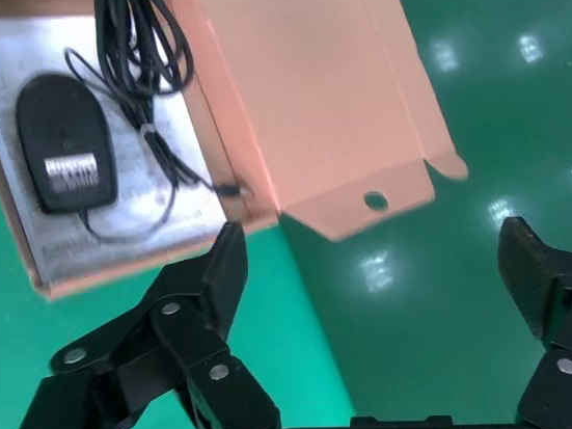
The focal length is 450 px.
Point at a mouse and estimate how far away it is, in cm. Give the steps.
Pixel: (62, 142)
Edge pixels: (48, 72), (84, 218)
Size in pixels = √((84 − 48)² + (218 − 72)²) = 150 px
Real size ≈ 11.0 cm
Distance = focal length × real size / size in pixels = 450 × 11.0 / 150 = 33.0 cm
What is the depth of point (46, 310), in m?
0.33
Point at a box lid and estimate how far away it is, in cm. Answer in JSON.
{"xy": [306, 75], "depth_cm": 42.3}
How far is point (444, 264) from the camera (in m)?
0.57
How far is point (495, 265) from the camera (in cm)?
62.7
